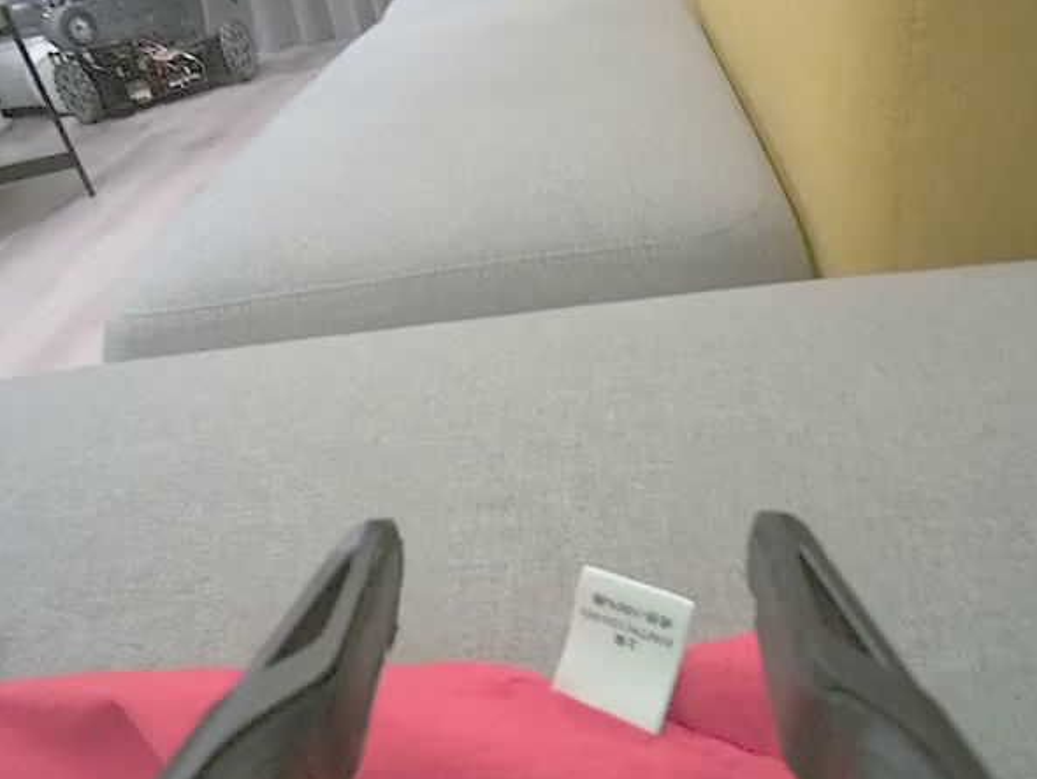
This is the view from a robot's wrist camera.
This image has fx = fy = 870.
gripper opening for the white care label (cm) ... 2.6
depth to the white care label (cm) ... 19.2
